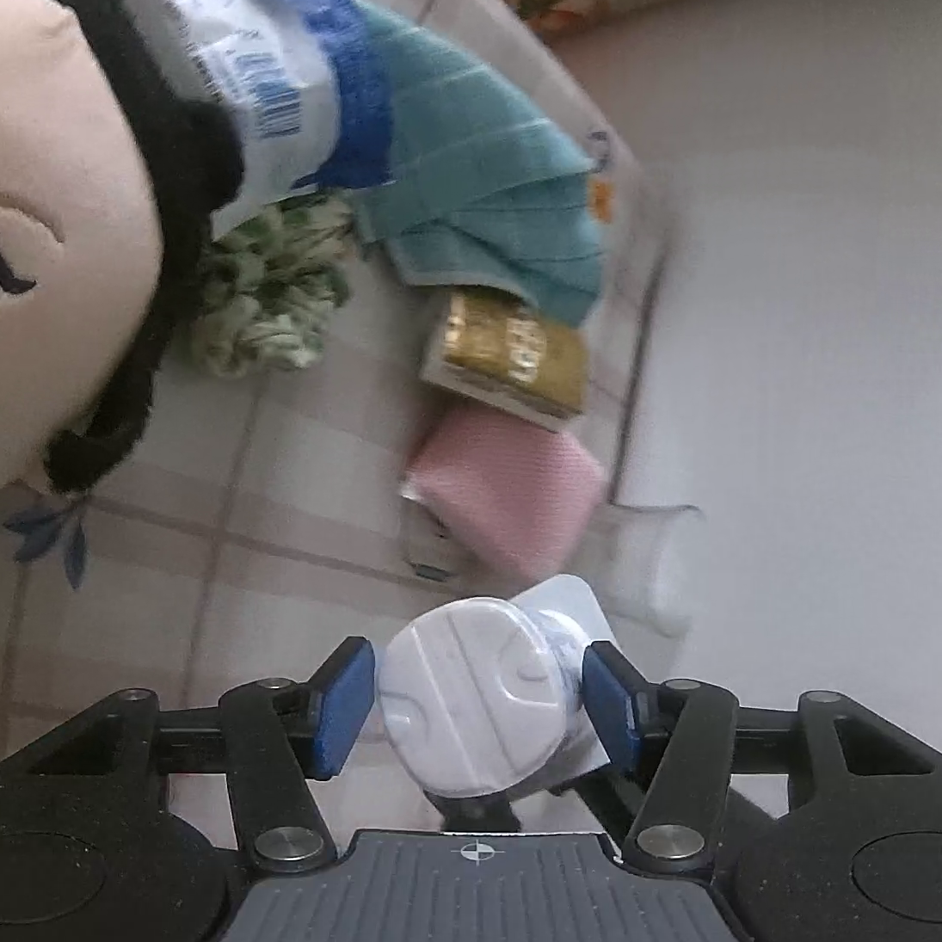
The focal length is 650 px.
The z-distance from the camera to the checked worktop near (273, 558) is 24.3 centimeters.
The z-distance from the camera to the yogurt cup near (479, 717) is 11.7 centimeters.
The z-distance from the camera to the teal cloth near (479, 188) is 24.7 centimeters.
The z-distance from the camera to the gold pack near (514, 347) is 27.1 centimeters.
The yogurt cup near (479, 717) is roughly 3.9 centimeters across.
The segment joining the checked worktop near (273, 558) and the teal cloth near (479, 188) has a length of 17.3 centimeters.
